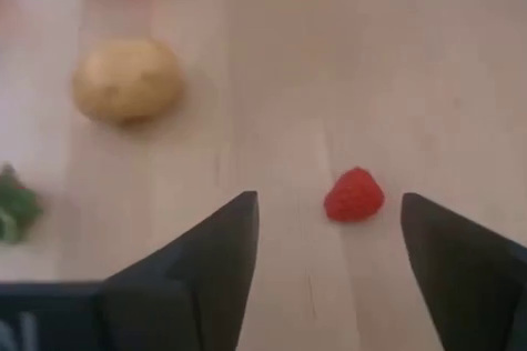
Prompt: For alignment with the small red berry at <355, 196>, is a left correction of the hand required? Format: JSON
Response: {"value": false}

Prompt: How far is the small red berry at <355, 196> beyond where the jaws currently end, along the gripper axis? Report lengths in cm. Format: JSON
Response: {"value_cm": 5.0}

